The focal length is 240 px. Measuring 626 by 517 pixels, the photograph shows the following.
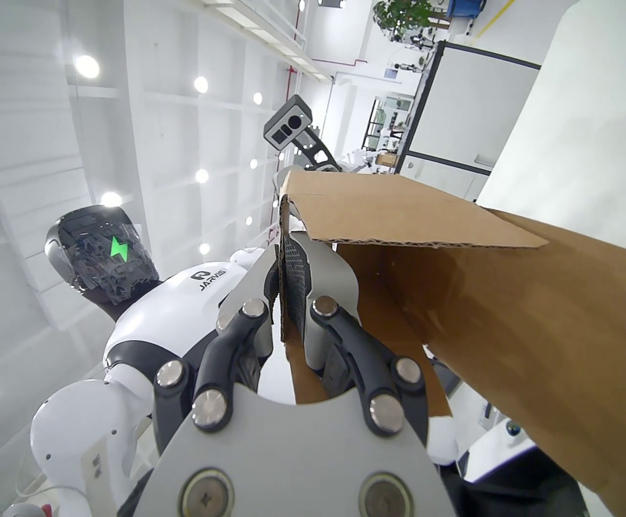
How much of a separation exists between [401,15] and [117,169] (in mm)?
5902

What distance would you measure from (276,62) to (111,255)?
7334mm

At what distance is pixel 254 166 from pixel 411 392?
6529mm

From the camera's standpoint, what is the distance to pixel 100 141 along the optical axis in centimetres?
326.8

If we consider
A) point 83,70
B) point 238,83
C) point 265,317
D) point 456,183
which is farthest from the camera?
point 238,83

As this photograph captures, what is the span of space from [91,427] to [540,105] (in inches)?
38.50

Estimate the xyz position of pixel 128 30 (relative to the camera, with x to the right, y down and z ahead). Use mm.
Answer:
(-2493, -3146, 3062)

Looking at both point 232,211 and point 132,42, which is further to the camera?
point 232,211

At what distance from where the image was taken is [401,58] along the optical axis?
5329 millimetres

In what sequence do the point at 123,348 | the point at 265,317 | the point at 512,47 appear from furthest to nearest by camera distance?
the point at 512,47, the point at 123,348, the point at 265,317

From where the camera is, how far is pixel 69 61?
2.693 meters

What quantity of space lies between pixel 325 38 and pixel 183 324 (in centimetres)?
794.2

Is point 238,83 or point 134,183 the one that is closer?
point 134,183

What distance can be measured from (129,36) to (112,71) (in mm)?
553

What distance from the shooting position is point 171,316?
38.1 centimetres

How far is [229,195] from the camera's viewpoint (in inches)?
217.17

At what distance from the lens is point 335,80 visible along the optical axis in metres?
6.363

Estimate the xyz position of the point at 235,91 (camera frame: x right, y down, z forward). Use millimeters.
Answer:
(-1499, -3474, 5028)

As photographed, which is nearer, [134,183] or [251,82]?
[134,183]

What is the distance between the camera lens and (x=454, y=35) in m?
4.042

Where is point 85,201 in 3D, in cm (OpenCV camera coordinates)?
(-310.6, -70.1, 322.4)

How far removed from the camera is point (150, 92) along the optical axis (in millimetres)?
3572

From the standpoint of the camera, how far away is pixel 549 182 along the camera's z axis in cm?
38.2
